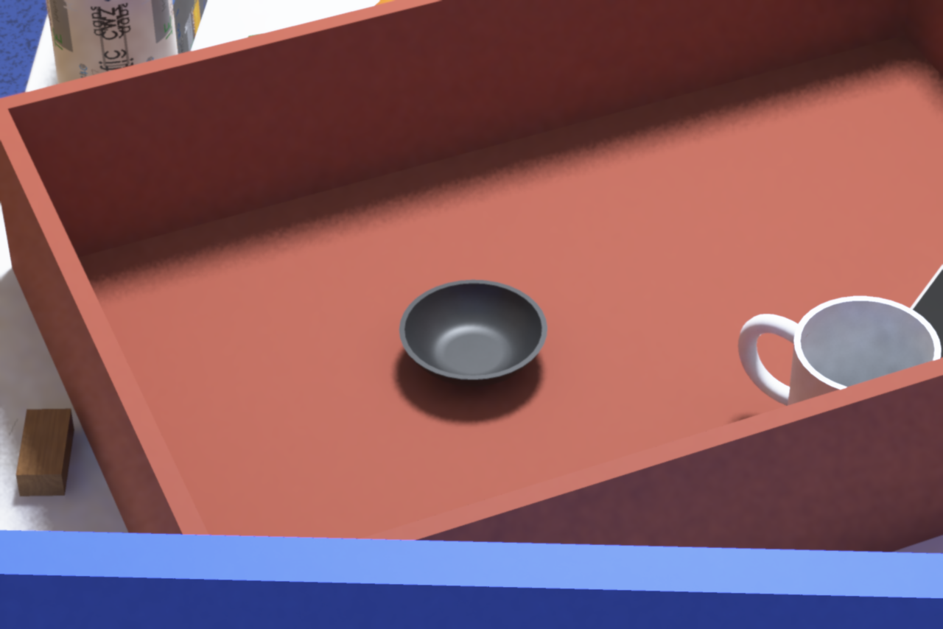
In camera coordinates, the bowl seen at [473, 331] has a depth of 1.44 metres.
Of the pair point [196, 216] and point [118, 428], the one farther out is point [196, 216].
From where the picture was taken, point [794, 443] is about 1.23 metres away.
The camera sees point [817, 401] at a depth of 1.23 metres.
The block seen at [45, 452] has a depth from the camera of 1.36 metres.
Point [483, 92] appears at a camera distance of 1.54 metres.
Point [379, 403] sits 1.40 metres from the camera.
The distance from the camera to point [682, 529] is 1.24 metres.
